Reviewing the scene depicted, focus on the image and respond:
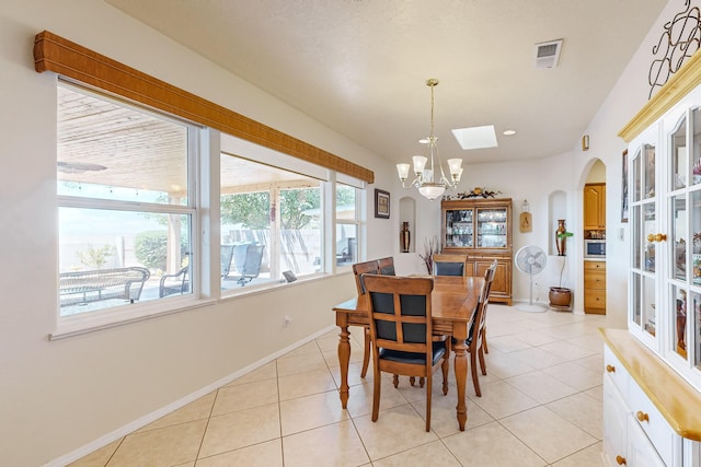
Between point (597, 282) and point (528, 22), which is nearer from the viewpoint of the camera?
point (528, 22)

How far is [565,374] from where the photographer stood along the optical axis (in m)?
2.97

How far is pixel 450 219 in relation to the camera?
21.2 feet

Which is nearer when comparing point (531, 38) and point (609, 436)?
point (609, 436)

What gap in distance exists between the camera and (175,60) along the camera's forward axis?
2.41m

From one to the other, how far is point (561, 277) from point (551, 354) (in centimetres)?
290

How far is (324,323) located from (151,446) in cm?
242

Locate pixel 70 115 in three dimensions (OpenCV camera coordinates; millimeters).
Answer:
(-1603, -678, 1983)

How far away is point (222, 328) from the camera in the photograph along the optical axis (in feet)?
9.17

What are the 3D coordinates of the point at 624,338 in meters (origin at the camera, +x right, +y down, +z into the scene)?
(1.41, 0.54, 1.78)

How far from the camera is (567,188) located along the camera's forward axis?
5656 mm

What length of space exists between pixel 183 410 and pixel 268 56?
261 cm

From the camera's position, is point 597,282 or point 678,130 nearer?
point 678,130

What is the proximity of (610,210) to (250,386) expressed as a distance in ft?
12.3

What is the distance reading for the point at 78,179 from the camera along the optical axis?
78.5 inches

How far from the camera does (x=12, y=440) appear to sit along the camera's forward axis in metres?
1.64

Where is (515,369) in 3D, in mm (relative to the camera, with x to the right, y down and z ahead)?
(1468, 1210, 3084)

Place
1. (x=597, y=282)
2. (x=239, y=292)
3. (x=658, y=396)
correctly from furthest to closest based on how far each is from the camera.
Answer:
(x=597, y=282), (x=239, y=292), (x=658, y=396)

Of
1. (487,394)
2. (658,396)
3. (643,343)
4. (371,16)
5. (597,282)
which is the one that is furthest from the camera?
(597,282)

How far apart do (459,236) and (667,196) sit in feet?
17.0

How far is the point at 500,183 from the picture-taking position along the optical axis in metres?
6.39

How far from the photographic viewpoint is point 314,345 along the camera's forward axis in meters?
3.81

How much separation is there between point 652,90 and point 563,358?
2.42 m
